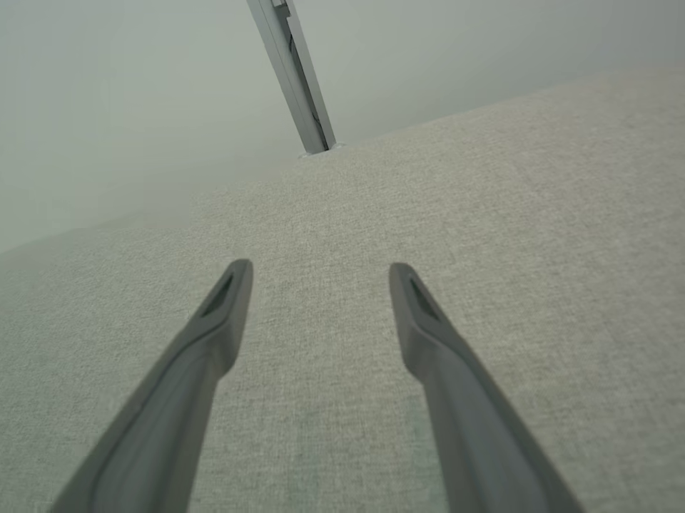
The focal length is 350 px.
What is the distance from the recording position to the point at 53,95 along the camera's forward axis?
2.011ft

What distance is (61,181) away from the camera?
735 millimetres

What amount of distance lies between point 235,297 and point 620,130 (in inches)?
11.78

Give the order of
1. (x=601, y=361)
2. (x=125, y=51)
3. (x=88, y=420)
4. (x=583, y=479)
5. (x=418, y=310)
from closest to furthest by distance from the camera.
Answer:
1. (x=418, y=310)
2. (x=583, y=479)
3. (x=601, y=361)
4. (x=88, y=420)
5. (x=125, y=51)

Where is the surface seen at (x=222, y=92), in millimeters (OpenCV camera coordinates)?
(-218, -299, 616)

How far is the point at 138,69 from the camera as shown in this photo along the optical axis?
0.588m

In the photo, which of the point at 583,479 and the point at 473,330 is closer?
the point at 583,479

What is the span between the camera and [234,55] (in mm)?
579

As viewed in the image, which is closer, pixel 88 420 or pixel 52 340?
pixel 88 420

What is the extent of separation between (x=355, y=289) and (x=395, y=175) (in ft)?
0.410

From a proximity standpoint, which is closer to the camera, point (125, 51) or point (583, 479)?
point (583, 479)

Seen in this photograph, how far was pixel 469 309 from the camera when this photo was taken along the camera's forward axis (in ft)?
0.577

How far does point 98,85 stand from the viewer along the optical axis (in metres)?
0.604

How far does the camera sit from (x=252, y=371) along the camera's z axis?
18.3 centimetres

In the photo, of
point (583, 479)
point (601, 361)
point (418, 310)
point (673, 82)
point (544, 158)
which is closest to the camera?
point (418, 310)

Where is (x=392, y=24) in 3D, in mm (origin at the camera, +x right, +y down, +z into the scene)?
(78, -368, 548)

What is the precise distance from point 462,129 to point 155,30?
0.542 metres

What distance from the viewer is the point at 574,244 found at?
0.189 m

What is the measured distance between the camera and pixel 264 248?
259mm

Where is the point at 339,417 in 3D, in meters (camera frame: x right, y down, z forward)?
(-0.002, 0.072, 0.155)

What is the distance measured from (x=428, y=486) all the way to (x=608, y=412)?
72 mm

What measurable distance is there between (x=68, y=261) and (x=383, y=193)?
0.346m

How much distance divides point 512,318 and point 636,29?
0.654 m
